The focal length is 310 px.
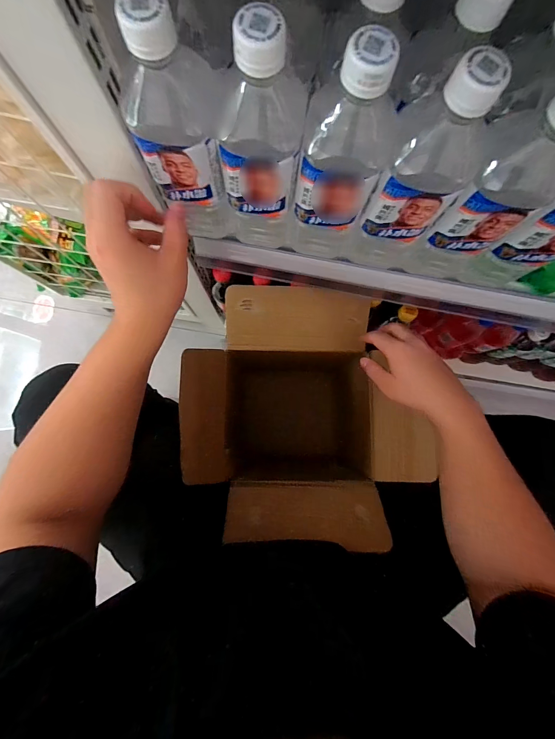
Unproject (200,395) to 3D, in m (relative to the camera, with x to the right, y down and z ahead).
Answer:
(-0.121, 0.041, 0.488)

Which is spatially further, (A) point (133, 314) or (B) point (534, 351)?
(B) point (534, 351)

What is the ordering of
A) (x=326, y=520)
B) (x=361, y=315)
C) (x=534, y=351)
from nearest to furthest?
(x=326, y=520) < (x=361, y=315) < (x=534, y=351)

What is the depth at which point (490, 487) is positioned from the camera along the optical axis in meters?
0.36

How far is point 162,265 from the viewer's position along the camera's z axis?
283 millimetres

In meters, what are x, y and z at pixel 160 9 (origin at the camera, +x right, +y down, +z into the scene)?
(-0.065, -0.200, 0.172)

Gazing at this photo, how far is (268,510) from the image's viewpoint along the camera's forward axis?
48.5cm

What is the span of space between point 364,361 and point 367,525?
0.24m

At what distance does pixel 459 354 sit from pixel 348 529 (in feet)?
1.58

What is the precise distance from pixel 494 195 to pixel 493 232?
3.5 centimetres

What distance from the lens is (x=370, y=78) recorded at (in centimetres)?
18.0

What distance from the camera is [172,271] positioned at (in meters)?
0.29

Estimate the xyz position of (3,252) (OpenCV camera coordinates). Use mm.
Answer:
(-522, -223, 591)

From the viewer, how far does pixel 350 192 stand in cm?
25.3

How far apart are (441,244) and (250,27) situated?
0.22 m

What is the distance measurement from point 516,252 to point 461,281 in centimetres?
7.9

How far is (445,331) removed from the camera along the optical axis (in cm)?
62.5

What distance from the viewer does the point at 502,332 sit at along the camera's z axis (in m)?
0.58

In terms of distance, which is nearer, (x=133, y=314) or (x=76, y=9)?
(x=76, y=9)

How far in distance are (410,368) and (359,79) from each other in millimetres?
303

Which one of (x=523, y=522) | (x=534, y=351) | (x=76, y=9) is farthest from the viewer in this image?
(x=534, y=351)

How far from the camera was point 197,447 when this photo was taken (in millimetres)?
475

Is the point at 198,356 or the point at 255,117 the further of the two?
the point at 198,356
